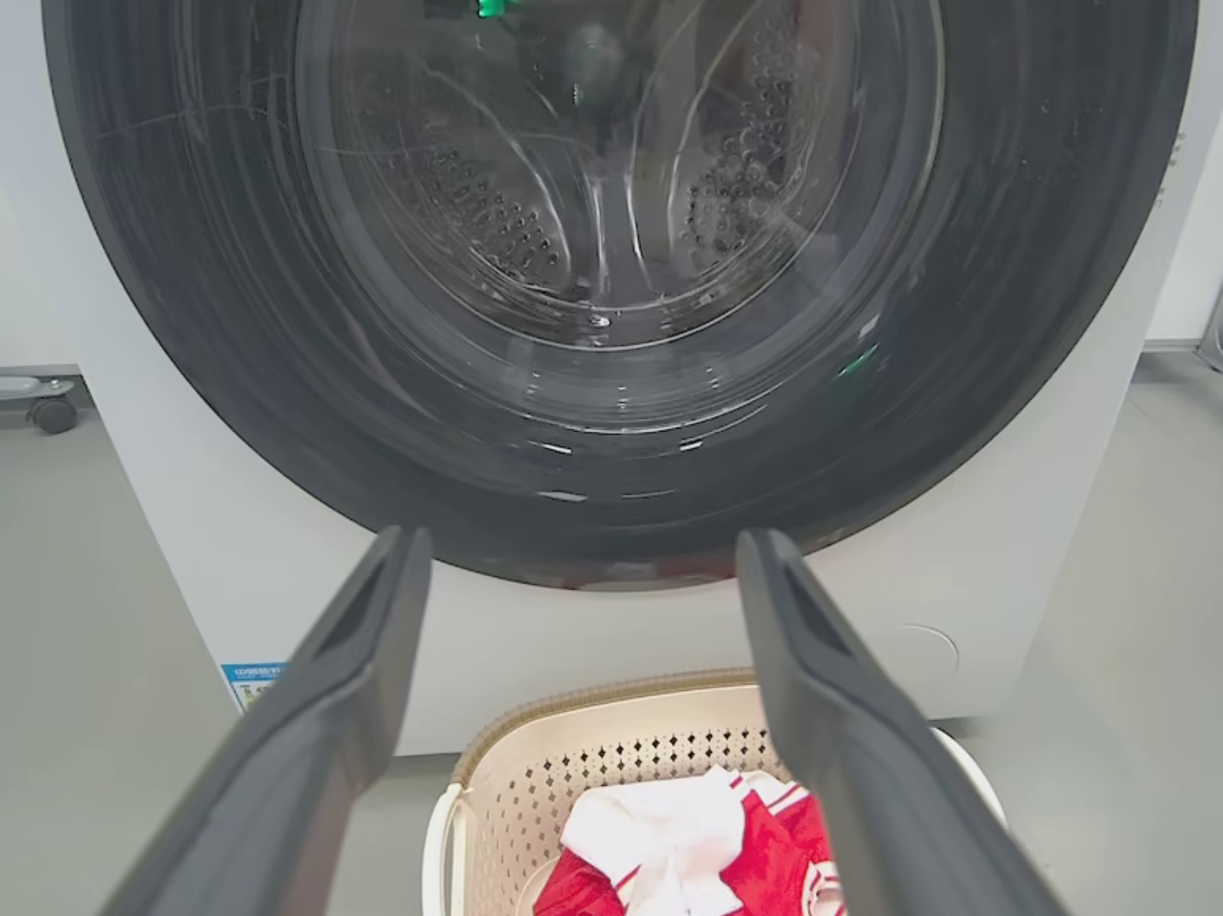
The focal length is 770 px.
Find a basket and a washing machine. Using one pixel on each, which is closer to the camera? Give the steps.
Basket: at (643, 731), depth ≈ 48.2 cm
Washing machine: at (587, 196), depth ≈ 39.3 cm
Compare the depths: 39.3 < 48.2
Answer: washing machine
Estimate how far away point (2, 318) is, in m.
0.923
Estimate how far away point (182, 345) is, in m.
0.340
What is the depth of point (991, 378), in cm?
36.6
